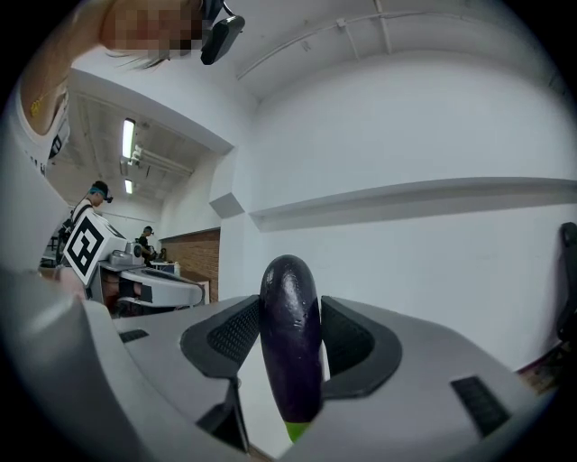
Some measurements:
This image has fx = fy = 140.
Q: please estimate depth for the dark purple eggplant near [290, 335]
(in meters) Round it. Answer in a sentence.
A: The camera is separated from the dark purple eggplant near [290, 335] by 0.1 m.
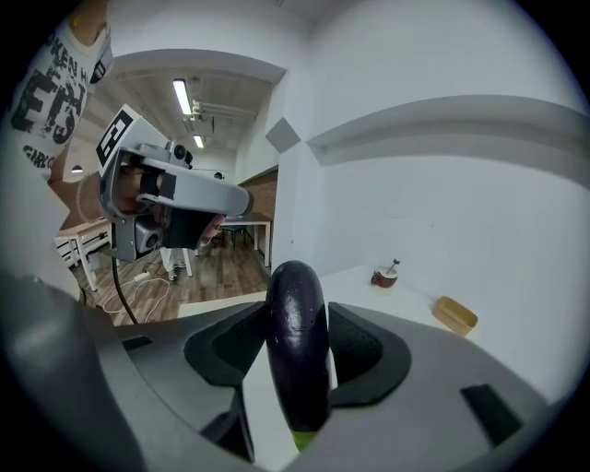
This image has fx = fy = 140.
Q: please estimate depth for the point at [242, 171]
(in meters) Round it. Answer in a sentence.
A: The camera is separated from the point at [242, 171] by 3.6 m.
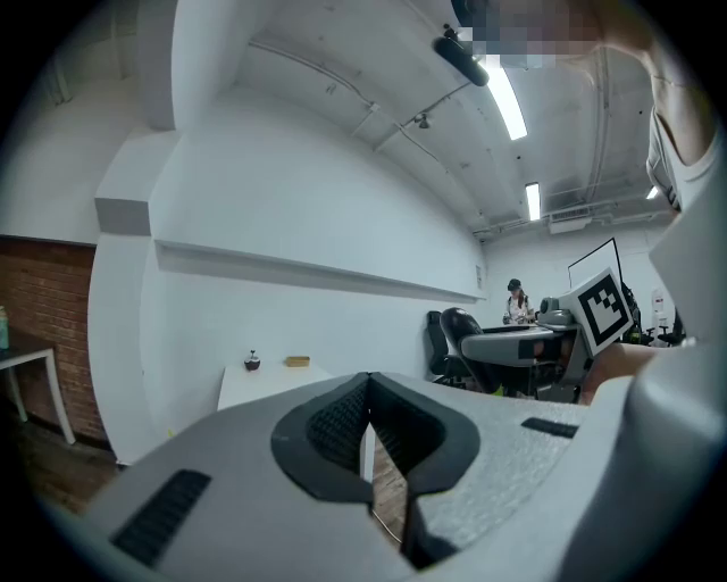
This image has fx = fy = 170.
Q: please estimate depth for the tan block near [299, 362]
(in meters) Round it. Answer in a sentence.
A: The camera is separated from the tan block near [299, 362] by 1.1 m.
